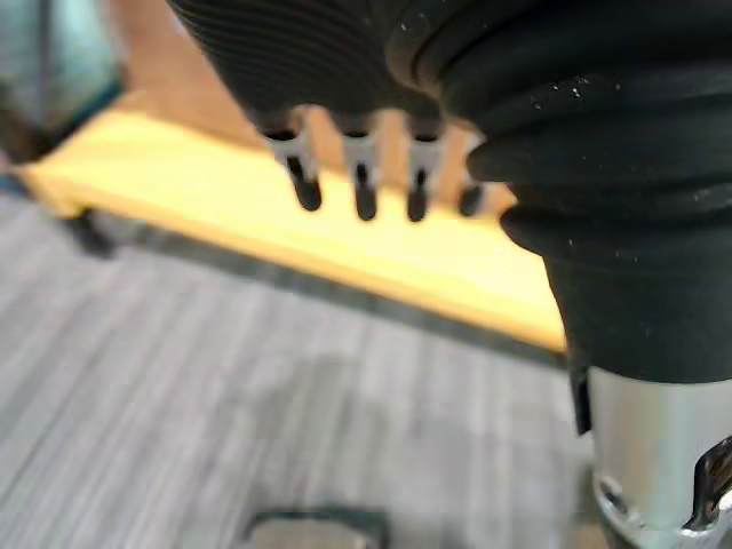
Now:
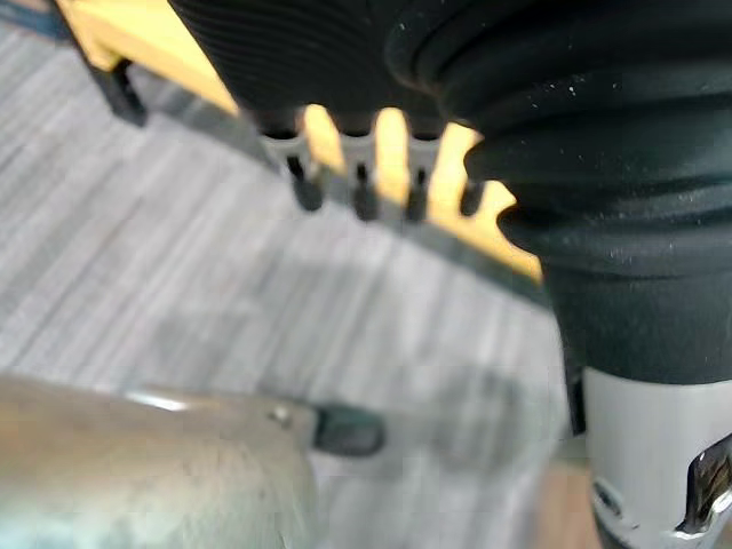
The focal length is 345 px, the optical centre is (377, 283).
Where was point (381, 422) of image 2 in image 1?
[384, 518]
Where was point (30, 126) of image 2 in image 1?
[3, 276]
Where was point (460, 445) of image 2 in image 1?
[472, 527]
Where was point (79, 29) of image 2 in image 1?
[45, 188]
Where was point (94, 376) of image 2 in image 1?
[74, 523]
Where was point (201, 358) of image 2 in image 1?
[185, 483]
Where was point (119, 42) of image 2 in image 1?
[83, 195]
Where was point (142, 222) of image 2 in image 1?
[116, 350]
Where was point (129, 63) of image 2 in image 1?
[97, 206]
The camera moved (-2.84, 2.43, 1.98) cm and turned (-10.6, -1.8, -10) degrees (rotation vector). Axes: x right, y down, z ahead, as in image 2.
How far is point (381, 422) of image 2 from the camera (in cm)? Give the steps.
In image 1: (384, 518)
Lens distortion: small
With the camera's turn undone = (384, 518) rotated by (10.6, 1.8, 10) degrees = (362, 433)
Shift in x = 362 - 381 = -19 px
Pixels from centre = 362 - 377 = -15 px
Depth = (focal length * move right - pixels from centre * move ahead) / shift = (345 * (-2.84) - (-15) * 1.98) / (-19) = (-979.8 - (-29.7)) / (-19) = -950.1 / (-19) = 50.0 cm
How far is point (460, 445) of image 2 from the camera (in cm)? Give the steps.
In image 1: (472, 527)
Lens distortion: small
With the camera's turn undone = (472, 527) rotated by (10.6, 1.8, 10) degrees = (439, 455)
Shift in x = 439 - 460 = -21 px
Pixels from centre = 439 - 377 = 62 px
Depth = (focal length * move right - pixels from centre * move ahead) / shift = (345 * (-2.84) - 62 * 1.98) / (-21) = (-979.8 - 122.76) / (-21) = -1102.56 / (-21) = 52.5 cm
